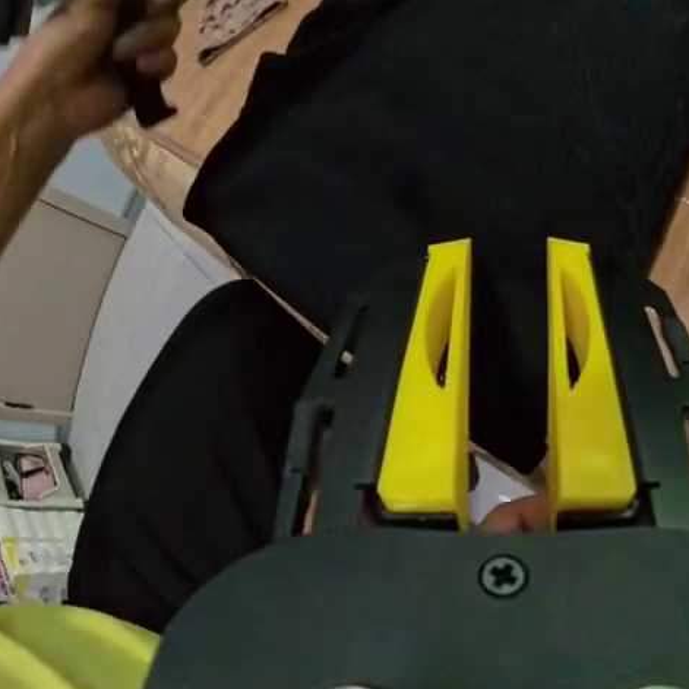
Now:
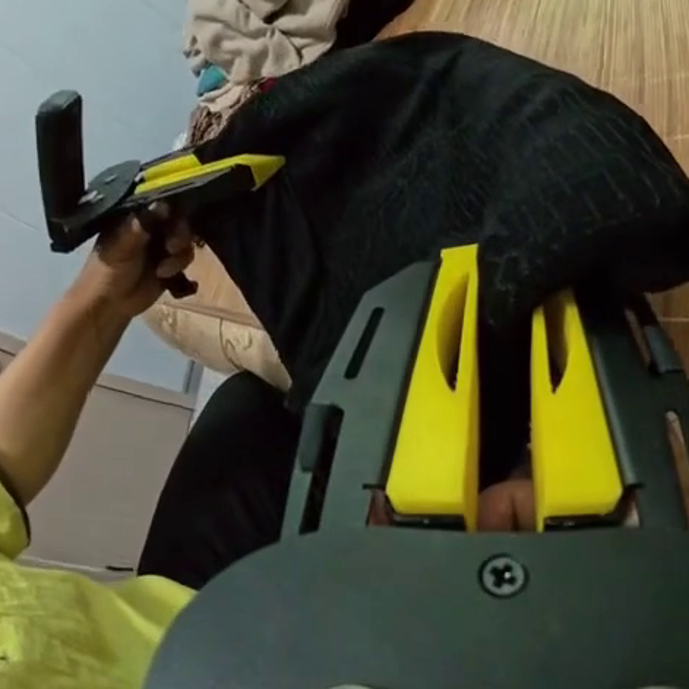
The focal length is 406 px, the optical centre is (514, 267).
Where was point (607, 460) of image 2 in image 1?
moved
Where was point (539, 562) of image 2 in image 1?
on the gripper
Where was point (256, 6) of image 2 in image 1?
out of view
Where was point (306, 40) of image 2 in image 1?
out of view
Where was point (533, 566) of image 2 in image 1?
on the gripper
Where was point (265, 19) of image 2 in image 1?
out of view
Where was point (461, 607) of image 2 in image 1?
on the gripper
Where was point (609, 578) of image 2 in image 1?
on the gripper
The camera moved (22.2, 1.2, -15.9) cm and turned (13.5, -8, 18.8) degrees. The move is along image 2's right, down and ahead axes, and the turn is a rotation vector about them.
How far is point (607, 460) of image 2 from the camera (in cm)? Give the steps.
Match in image 1: it moved, so can't triangulate
Depth by eye ≈ 6.6 cm
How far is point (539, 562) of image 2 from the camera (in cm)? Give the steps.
Match in image 1: it moves with the camera, so can't triangulate
Depth by eye ≈ 4.6 cm
